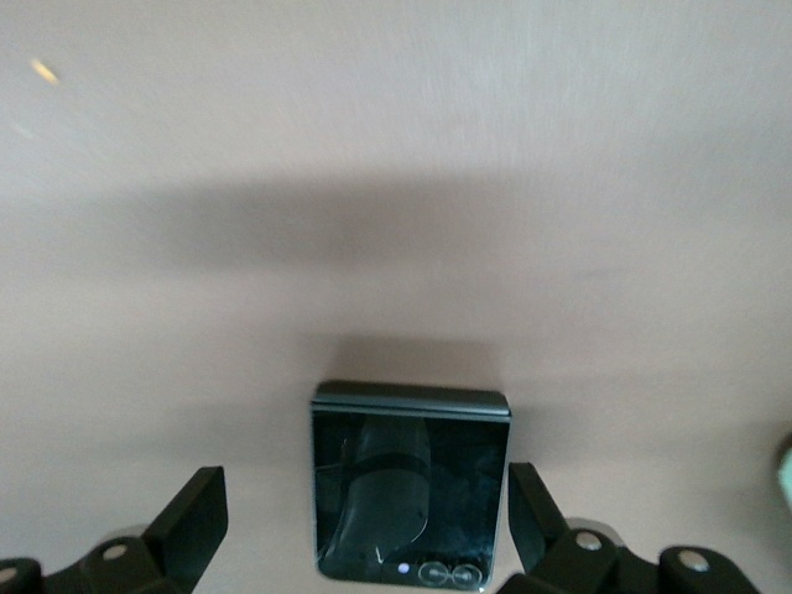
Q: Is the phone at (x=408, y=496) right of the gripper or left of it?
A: Right.
